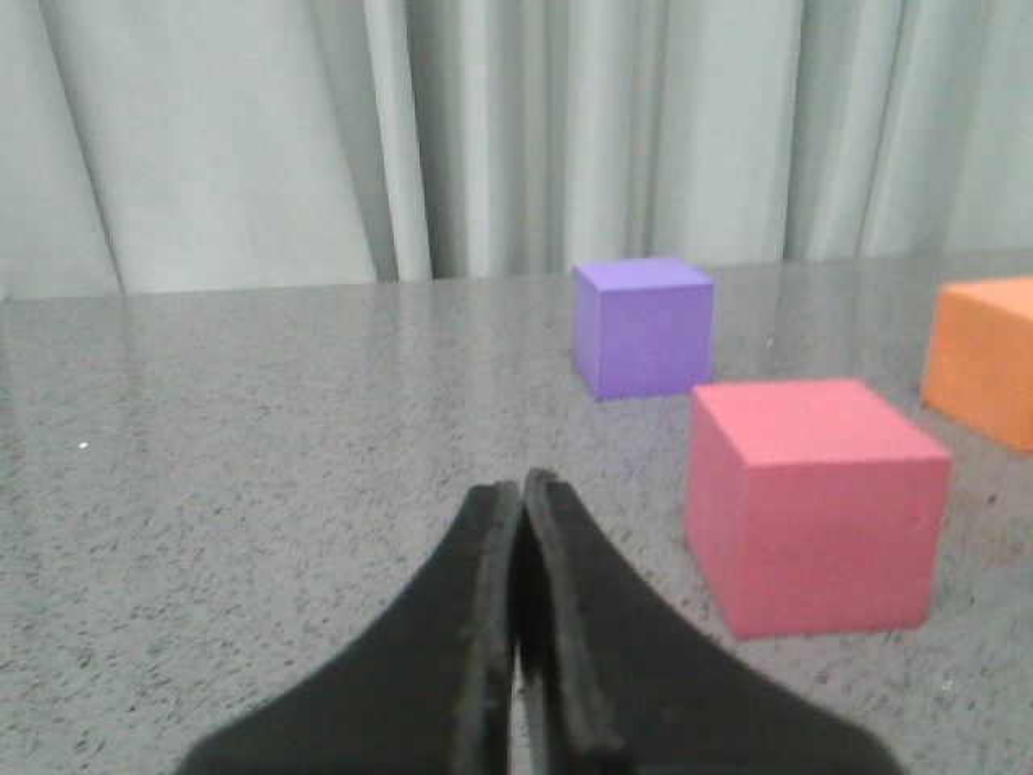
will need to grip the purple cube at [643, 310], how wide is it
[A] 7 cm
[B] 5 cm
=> [A]
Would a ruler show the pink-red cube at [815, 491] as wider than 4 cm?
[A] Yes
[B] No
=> [A]
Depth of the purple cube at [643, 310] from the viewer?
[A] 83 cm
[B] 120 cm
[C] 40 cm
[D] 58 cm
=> [C]
